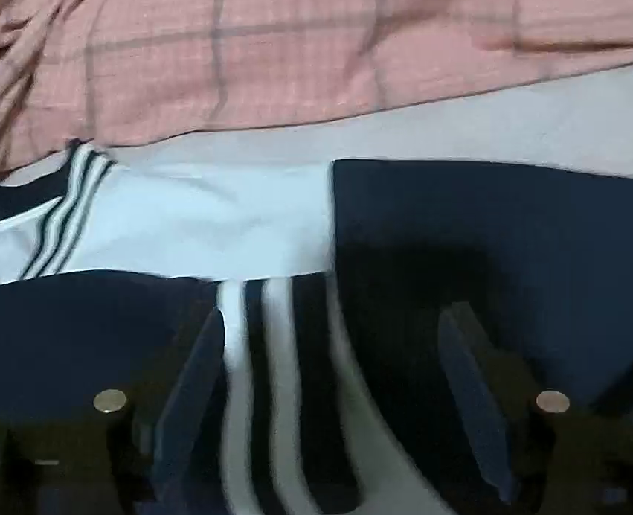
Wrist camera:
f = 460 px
How far would I have to move to get from the garment at (x=155, y=228) to pixel (x=452, y=496) in a straight line? Round it.
=> 19 cm
I'd like to know how much farther the garment at (x=155, y=228) is than pixel (x=341, y=284) from where the camera is. Round it.
=> 4 cm
How far are pixel (x=361, y=1) and pixel (x=101, y=135) from each other? Round it.
=> 22 cm
Report the depth value at pixel (x=452, y=496). Round it.
=> 14 cm
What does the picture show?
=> Dark and white fabric with stripes lies on a pale surface below a pink checked cloth, with two dark gripper parts in the foreground.
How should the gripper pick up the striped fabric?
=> Pinch an edge gently and lift slowly.
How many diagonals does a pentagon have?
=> Five
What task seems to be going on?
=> The robot seems to be handling or folding clothing.
